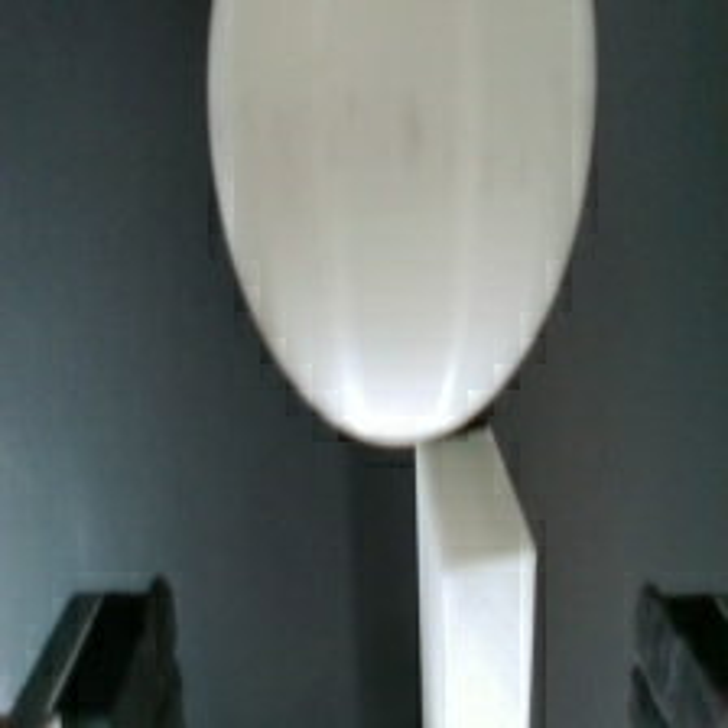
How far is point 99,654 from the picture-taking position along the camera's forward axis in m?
0.070

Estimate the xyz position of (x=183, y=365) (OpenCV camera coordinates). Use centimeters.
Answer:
(-4.5, 0.1, 12.4)

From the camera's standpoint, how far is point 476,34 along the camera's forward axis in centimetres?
6.7

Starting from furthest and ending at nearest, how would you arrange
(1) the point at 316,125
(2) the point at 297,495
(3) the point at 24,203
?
(2) the point at 297,495, (3) the point at 24,203, (1) the point at 316,125

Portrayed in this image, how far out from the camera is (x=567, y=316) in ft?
0.436

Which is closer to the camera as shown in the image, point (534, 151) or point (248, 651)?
point (534, 151)

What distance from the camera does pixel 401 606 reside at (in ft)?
0.489

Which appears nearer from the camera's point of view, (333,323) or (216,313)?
(333,323)

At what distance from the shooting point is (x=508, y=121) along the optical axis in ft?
0.231

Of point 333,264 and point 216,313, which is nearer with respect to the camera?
point 333,264

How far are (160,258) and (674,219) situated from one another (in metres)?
0.125

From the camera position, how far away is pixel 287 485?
0.443 feet

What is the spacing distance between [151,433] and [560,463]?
108 mm

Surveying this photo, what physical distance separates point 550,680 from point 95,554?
13.4cm

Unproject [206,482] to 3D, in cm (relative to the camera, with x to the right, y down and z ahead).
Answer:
(-4.2, 1.8, 13.2)

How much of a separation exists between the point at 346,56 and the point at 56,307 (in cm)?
8.6

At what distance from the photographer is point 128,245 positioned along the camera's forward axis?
0.116 meters

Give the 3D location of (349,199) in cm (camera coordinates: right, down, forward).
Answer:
(-0.3, -1.2, 7.1)

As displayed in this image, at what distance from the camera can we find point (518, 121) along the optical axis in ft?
0.231

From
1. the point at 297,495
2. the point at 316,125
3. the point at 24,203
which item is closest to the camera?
the point at 316,125

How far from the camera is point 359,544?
14.2cm

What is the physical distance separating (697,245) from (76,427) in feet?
0.515

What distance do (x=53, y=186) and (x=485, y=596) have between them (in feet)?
0.346
